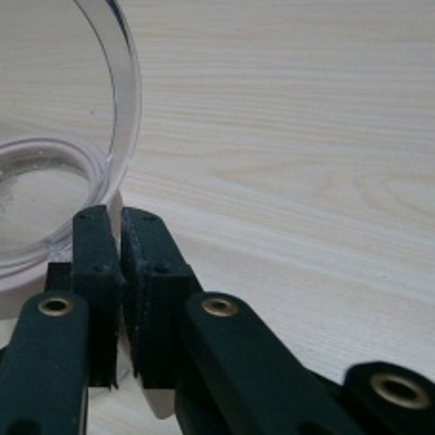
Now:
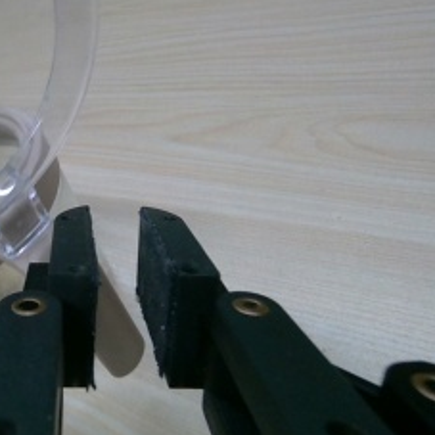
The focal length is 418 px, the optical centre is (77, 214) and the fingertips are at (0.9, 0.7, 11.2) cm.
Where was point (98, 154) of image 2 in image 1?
[139, 180]
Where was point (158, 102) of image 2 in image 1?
[202, 134]
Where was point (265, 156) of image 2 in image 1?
[310, 203]
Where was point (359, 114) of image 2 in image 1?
[406, 171]
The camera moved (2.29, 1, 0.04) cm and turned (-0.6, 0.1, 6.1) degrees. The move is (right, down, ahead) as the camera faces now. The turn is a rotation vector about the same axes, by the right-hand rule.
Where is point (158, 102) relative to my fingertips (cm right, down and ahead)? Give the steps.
Match in image 1: (202, 134)
Lens distortion: small
With the camera's turn undone = (202, 134) rotated by (0.6, -0.1, -6.1) degrees = (192, 117)
Parallax in x = 192 - 158 = 34 px
Pixels from centre = 192 - 77 = 115 px
Depth = (focal length · move right - pixels from centre · move ahead) / parallax = (418 · 2.29 - 115 · 0.04) / 34 = (957.22 - 4.6) / 34 = 952.62 / 34 = 28.0 cm
Right of the camera = (x - centre x) · depth / focal length = (158 - 77) · 28.0 / 418 = 5.4 cm
Down from the camera = (y - centre y) · depth / focal length = (102 - 214) · 28.0 / 418 = -7.5 cm
Offset = (right, down, depth) - fingertips = (5.4, -7.5, 28.0) - (0.9, 0.7, 11.2) = (4.5, -8.2, 16.8) cm
Is that point where the fingertips would close? no
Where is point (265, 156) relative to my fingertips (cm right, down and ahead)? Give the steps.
Match in image 1: (310, 203)
Lens distortion: small
With the camera's turn undone = (310, 203) rotated by (0.6, -0.1, -6.1) degrees = (306, 174)
Parallax in x = 306 - 265 = 41 px
Pixels from centre = 306 - 77 = 229 px
Depth = (focal length · move right - pixels from centre · move ahead) / parallax = (418 · 2.29 - 229 · 0.04) / 41 = (957.22 - 9.16) / 41 = 948.06 / 41 = 23.1 cm
Right of the camera = (x - centre x) · depth / focal length = (265 - 77) · 23.1 / 418 = 10.4 cm
Down from the camera = (y - centre y) · depth / focal length = (156 - 214) · 23.1 / 418 = -3.2 cm
Offset = (right, down, depth) - fingertips = (10.4, -3.2, 23.1) - (0.9, 0.7, 11.2) = (9.5, -3.9, 11.9) cm
Is that point where the fingertips would close? no
